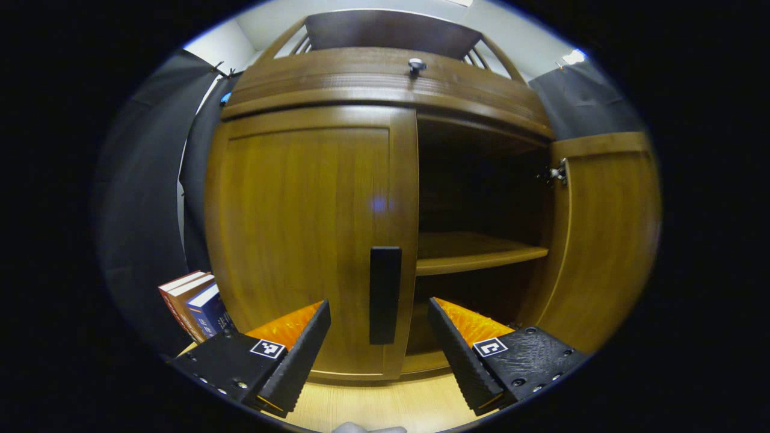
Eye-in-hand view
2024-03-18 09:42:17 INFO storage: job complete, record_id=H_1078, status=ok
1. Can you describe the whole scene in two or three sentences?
A brown wooden cabinet stands in front of the gripper, with its left door shut and its right door swung open to reveal a shelf inside. A few books lean at the lower left, and dark fabric-like panels hang behind. Two black gripper fingers with orange parts and small square markers reach in from the bottom.
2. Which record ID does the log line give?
The record ID in the log line is H_1078.
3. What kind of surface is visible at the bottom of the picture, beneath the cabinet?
A light wood-coloured surface
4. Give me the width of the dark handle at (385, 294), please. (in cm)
3.2 cm
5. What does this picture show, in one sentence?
A wide-angle view past two black gripper fingers shows a wooden cabinet with one door closed and the other open.
